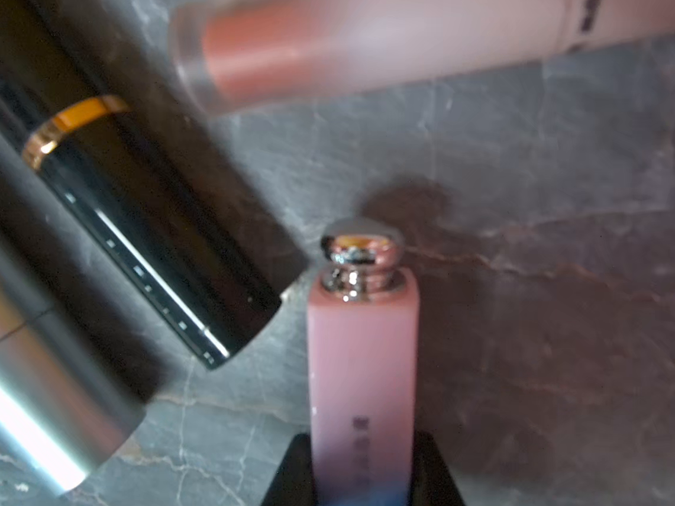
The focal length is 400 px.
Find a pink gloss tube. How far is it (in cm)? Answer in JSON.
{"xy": [365, 295], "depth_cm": 7.0}
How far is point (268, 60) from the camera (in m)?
0.066
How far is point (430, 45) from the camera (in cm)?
6.3
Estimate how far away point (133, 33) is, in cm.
8.1
